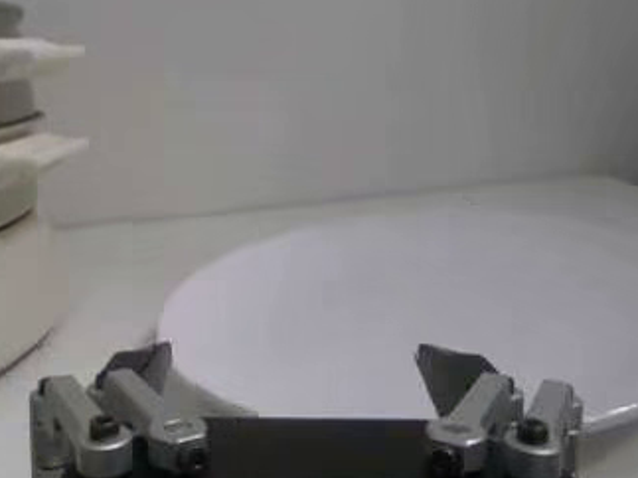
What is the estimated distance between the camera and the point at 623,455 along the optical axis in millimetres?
283

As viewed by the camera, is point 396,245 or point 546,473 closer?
point 546,473

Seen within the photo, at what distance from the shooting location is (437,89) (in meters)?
0.706

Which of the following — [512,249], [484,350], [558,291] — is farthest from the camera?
[512,249]

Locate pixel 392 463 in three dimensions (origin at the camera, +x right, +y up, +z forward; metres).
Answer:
(0.016, -0.050, 0.151)

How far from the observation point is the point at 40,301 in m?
0.406

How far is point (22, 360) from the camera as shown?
0.405m

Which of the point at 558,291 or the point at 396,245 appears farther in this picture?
the point at 396,245

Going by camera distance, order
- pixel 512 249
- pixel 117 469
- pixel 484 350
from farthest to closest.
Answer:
pixel 512 249 → pixel 484 350 → pixel 117 469

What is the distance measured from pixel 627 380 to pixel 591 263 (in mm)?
153

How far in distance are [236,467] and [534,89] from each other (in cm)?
65.7

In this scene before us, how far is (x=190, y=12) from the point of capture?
2.167 feet

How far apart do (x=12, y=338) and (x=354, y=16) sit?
47.2 cm

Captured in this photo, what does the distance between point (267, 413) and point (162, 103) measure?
0.465 meters

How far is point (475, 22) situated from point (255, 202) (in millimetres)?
304

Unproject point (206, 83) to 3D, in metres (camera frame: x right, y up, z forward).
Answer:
(-0.122, 0.167, 0.683)

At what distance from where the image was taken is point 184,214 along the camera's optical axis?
72.4 cm

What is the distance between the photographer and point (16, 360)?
1.324 ft

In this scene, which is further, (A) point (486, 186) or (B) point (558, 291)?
(A) point (486, 186)

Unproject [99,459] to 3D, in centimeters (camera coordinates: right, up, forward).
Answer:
(-4.7, -4.7, 13.8)

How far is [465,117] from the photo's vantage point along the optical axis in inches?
28.27

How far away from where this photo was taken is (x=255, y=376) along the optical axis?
0.353m

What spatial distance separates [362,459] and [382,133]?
59.1 cm
